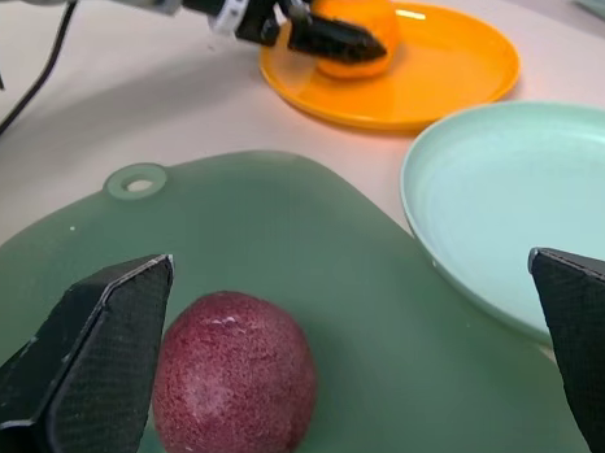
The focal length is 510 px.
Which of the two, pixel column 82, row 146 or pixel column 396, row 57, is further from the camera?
Pixel column 396, row 57.

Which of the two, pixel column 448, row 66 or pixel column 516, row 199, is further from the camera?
Pixel column 448, row 66.

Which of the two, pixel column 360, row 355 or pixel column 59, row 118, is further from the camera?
Pixel column 59, row 118.

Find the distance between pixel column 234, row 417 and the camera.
153 mm.

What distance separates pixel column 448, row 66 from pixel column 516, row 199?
162 mm.

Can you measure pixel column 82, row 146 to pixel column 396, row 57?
250 mm.

